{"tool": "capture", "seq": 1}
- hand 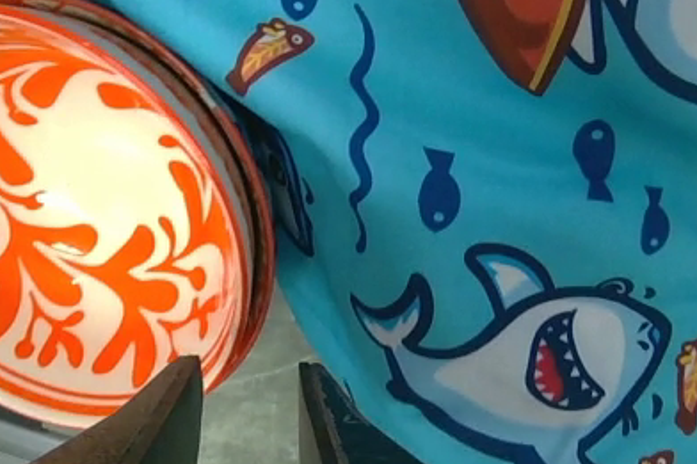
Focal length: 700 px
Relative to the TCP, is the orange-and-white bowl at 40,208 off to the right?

no

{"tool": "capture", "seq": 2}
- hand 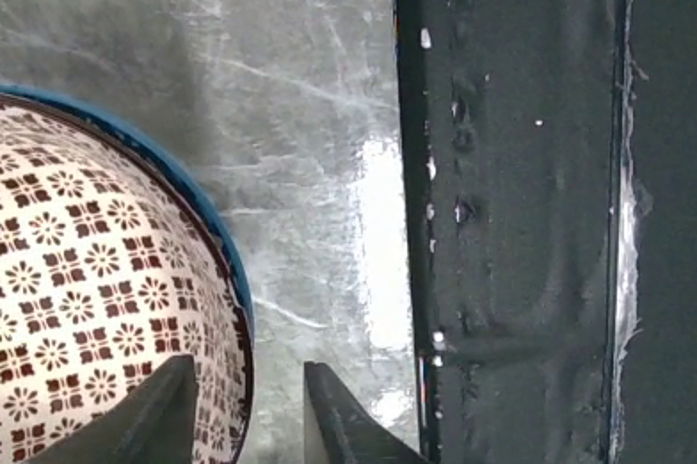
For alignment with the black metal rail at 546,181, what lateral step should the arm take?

Roughly 90 millimetres to the right.

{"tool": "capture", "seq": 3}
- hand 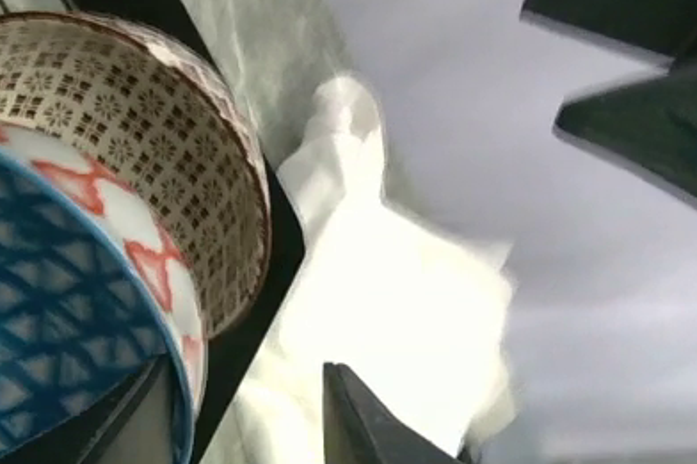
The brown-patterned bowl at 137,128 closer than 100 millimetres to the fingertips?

yes

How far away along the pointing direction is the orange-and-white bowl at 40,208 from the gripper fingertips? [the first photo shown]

The orange-and-white bowl at 40,208: 73 millimetres.

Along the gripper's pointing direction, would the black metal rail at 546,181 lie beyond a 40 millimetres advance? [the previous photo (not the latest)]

yes

